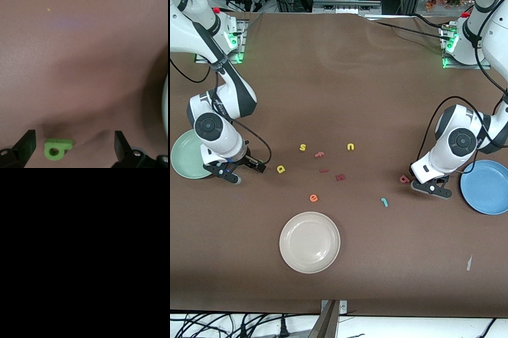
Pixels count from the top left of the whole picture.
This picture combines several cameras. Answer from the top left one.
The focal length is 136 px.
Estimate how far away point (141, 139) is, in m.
0.17
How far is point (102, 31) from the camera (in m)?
0.14
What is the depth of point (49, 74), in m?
0.15
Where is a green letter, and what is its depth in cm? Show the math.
Location: (56, 148)
Endpoints: (57, 160), (59, 138)
Span in pixels = √((59 - 57)² + (160 - 138)²) = 22 px
Actual span ≈ 2.5 cm
Depth = focal length × actual span / span in pixels = 136 × 2.5 / 22 = 15.5 cm
